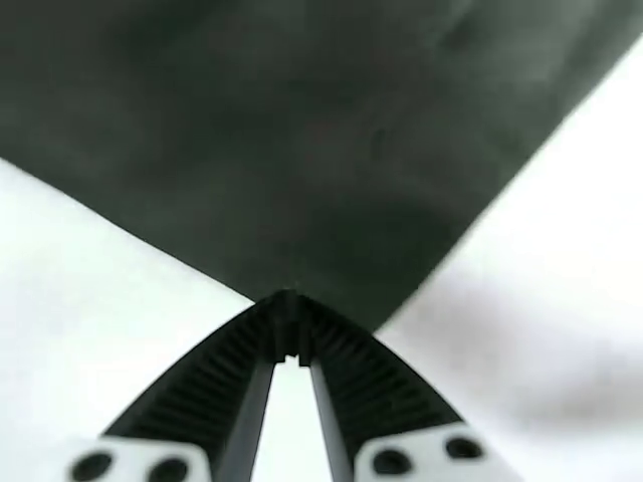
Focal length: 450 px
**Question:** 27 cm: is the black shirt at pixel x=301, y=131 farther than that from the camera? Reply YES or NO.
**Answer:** NO

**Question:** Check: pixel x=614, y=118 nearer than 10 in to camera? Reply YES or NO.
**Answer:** YES

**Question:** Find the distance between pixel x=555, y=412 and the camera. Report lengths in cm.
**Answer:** 20.1

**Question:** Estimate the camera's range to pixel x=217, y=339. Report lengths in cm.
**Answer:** 10.7

